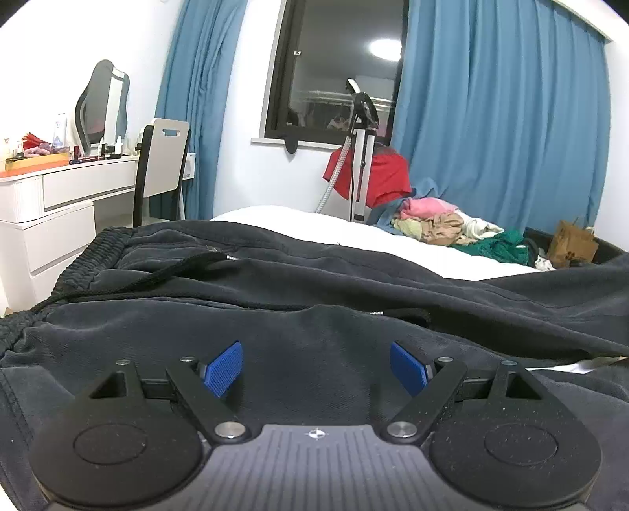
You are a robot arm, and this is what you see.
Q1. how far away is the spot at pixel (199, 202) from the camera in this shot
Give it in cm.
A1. 198.8

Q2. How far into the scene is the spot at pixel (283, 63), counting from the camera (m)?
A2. 1.695

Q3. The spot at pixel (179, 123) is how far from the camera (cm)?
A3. 126.0

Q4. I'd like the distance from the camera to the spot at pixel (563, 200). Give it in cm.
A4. 138.0

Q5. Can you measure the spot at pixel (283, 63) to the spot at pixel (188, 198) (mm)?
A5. 1188

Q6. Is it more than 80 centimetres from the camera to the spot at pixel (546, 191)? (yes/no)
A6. yes

